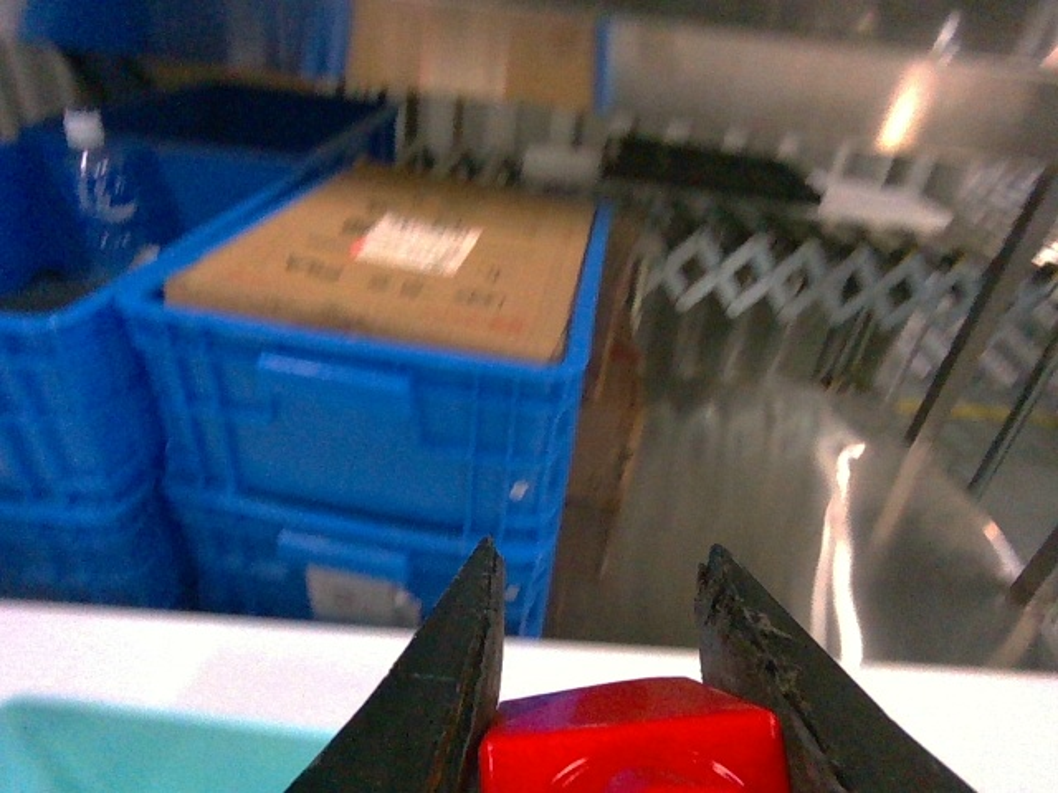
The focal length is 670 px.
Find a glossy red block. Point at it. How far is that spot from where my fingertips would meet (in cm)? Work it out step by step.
Where the fingertips would meet: pixel (598, 562), depth ≈ 10.1 cm
Glossy red block: pixel (629, 739), depth ≈ 7.0 cm
Forward = object depth − fingertip depth = 7.0 − 10.1 = -3.1 cm
Right of the fingertips ≈ 0.0 cm
Down from the fingertips ≈ 1.2 cm
Total distance = √(forward² + right² + down²) = √((-3.1)² + 0.0² + 1.2²) = 3.3 cm
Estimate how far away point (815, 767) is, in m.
0.06
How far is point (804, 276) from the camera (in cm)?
137.9
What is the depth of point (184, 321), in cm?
43.2
